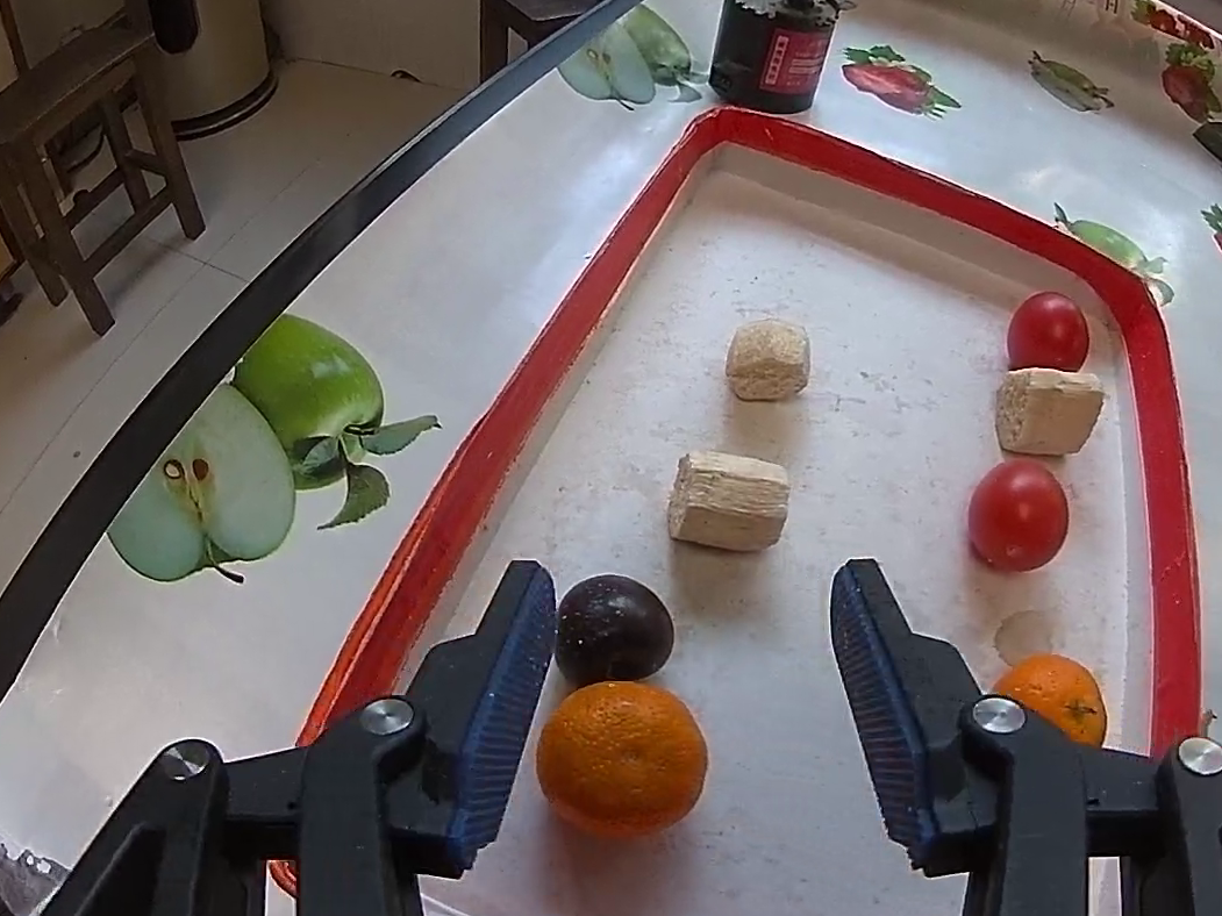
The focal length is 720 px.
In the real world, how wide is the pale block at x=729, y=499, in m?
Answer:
0.030 m.
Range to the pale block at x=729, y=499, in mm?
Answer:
177 mm.
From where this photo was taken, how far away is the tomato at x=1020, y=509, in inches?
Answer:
7.3 in.
